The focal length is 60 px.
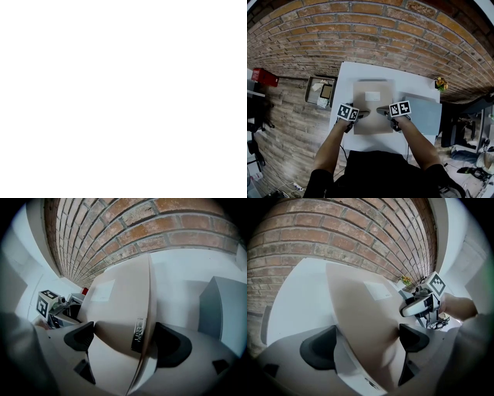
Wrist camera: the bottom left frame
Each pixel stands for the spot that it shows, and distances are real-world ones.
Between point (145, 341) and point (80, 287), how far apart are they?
8.809 ft

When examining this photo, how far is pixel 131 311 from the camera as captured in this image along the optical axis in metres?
0.09

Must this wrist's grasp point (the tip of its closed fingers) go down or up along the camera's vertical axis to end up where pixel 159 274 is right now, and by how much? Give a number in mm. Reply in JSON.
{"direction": "up", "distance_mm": 110}

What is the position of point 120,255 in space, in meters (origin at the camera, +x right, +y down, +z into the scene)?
(-0.015, -0.209, 0.280)

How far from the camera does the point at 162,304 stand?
0.370 ft

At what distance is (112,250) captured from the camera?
26.4 centimetres

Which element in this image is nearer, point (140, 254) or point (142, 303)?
point (142, 303)

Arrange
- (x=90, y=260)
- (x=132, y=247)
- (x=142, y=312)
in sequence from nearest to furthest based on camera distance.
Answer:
(x=142, y=312)
(x=132, y=247)
(x=90, y=260)

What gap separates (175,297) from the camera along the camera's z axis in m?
0.10

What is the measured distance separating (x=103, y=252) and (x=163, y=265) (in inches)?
12.75

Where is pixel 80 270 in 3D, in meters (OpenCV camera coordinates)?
(-0.558, -0.313, 0.621)

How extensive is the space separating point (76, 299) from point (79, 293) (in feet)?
1.85

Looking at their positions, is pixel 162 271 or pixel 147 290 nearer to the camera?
pixel 147 290

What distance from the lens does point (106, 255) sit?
1.007 ft

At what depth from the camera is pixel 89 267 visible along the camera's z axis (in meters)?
0.50

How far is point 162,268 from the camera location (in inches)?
5.92

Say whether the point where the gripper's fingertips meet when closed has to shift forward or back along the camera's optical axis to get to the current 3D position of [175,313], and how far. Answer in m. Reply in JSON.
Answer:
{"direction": "back", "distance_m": 0.018}

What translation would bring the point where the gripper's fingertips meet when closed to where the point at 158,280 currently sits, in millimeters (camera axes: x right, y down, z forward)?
(102, -92, 36)

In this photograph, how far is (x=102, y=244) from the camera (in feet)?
0.78

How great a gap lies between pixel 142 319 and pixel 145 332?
0.056ft

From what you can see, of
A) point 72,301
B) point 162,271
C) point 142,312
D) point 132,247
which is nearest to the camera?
point 142,312

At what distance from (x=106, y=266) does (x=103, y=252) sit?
12.7 centimetres

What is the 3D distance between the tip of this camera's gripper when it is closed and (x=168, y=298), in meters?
0.11

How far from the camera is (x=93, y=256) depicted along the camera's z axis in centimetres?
34.4

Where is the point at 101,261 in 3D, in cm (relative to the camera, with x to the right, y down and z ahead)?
(-15.2, -23.6, 36.4)

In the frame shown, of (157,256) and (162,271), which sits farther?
(157,256)

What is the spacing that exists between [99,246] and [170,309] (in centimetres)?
40.8
